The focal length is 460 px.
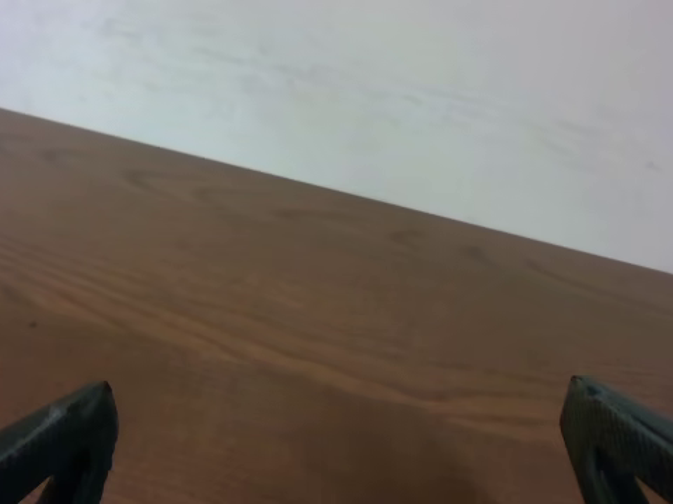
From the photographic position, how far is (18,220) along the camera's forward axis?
418 mm

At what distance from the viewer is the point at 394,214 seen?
1.882ft

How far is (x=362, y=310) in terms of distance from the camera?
0.400m

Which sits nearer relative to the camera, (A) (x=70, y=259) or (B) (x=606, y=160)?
(A) (x=70, y=259)

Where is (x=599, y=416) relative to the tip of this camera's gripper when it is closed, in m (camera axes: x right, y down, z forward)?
(0.047, -0.005, -0.014)

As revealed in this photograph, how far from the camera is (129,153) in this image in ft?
1.928

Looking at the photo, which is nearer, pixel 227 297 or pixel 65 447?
pixel 65 447

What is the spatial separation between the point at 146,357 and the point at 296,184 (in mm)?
341

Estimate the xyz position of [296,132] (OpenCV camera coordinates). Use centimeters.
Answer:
(-5.1, -15.2, 57.6)

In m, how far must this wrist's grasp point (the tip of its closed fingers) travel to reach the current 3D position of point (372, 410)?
0.226

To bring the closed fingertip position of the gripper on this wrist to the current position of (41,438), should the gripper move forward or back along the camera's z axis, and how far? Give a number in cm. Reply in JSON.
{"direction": "back", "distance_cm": 2.0}

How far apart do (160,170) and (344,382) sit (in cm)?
38.2

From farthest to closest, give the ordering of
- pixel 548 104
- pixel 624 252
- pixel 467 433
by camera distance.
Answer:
pixel 624 252, pixel 548 104, pixel 467 433

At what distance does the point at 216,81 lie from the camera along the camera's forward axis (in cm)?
56.8

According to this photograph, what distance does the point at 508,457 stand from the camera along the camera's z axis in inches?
11.64

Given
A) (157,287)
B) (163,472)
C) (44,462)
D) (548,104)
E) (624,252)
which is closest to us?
(44,462)

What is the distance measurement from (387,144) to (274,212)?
16.5cm

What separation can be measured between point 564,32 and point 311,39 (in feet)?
0.898

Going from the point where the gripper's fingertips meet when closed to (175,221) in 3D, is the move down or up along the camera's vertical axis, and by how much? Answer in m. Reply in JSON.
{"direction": "up", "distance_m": 0.066}

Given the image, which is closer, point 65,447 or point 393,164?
point 65,447

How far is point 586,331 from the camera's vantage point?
0.434 metres

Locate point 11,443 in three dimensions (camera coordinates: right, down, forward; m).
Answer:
(-0.050, 0.030, 0.070)

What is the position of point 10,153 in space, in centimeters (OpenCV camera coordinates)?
(-38.4, -11.7, 53.0)

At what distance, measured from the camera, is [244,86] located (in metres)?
0.563

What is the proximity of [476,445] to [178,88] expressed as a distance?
0.530 metres

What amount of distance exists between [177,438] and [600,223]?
0.528 m

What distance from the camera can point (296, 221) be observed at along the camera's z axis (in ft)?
1.686
